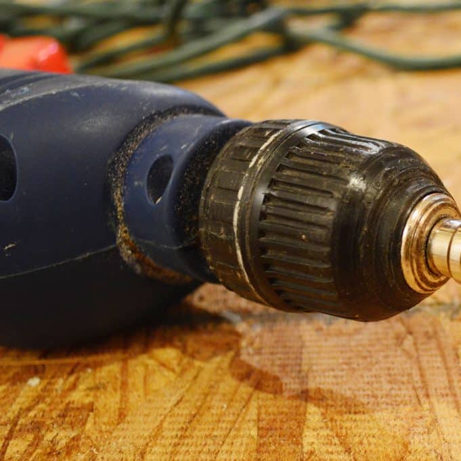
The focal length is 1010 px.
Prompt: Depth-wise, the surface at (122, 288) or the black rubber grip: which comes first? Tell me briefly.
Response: The black rubber grip is nearer the lens.

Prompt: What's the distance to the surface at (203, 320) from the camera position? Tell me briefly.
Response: The surface at (203, 320) sits about 275 mm away.

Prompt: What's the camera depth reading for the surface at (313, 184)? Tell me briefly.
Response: Maybe 216 mm.

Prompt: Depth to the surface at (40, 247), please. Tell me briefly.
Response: The camera is 235 mm from the surface at (40, 247).

